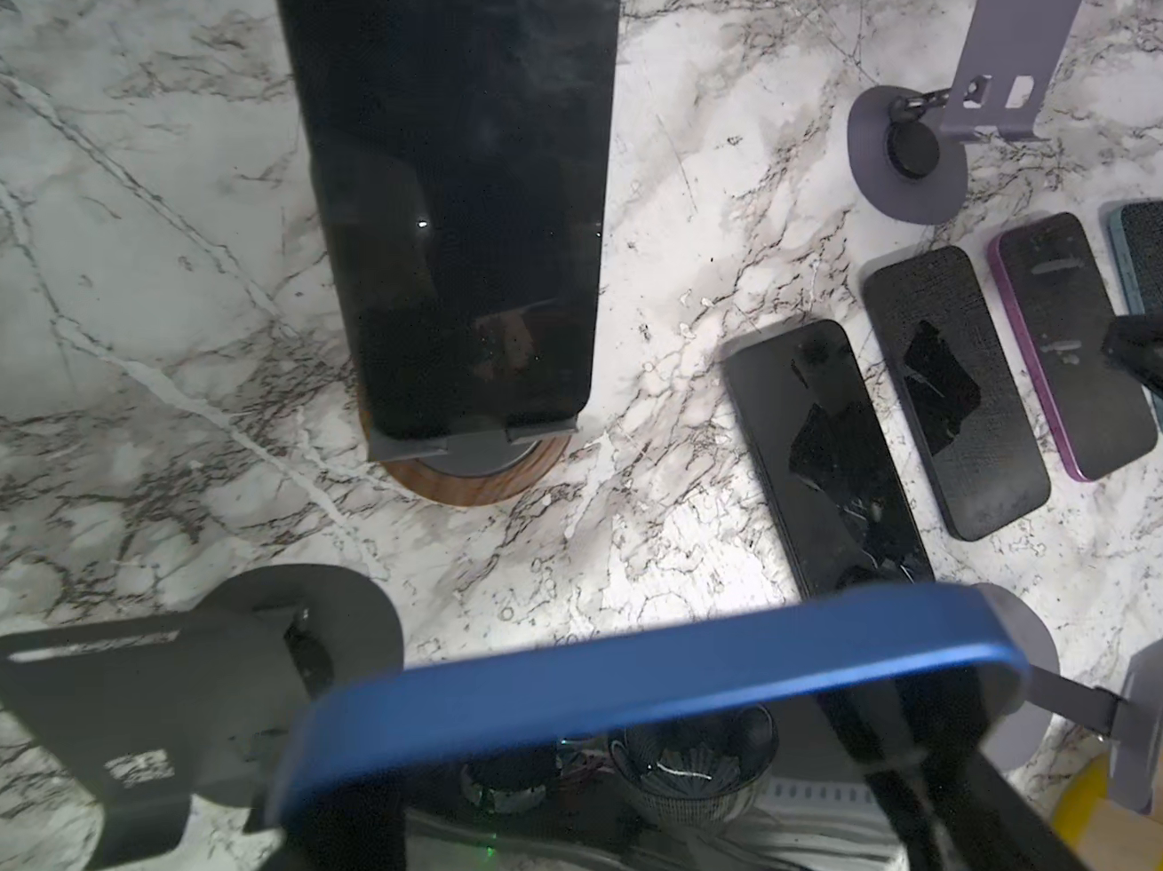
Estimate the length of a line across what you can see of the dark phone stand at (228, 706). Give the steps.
Physical size ~ 11.4 cm
Edge pixels: (51, 754), (404, 660)
Apparent size = sqrt((404 - 51)**2 + (754 - 660)**2) = 365 px
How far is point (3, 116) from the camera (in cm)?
23.0
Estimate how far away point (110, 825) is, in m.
0.152
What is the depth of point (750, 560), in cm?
28.4
